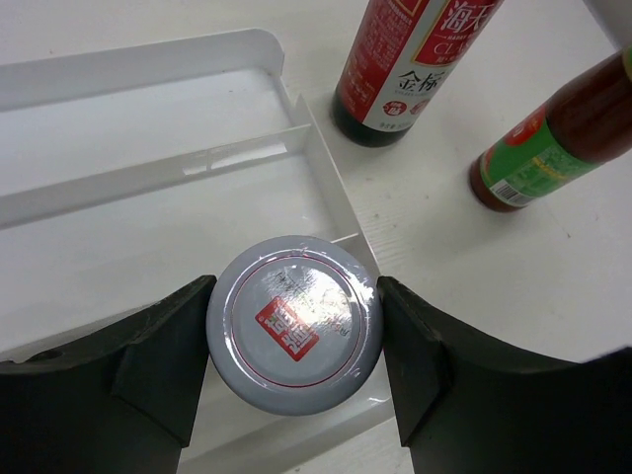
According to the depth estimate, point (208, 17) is 12.0 inches from the camera.
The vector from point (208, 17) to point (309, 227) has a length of 7.6 inches.
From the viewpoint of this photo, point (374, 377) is 9.5 inches away.
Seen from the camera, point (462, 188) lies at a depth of 11.9 inches.
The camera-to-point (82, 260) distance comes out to 9.0 inches.
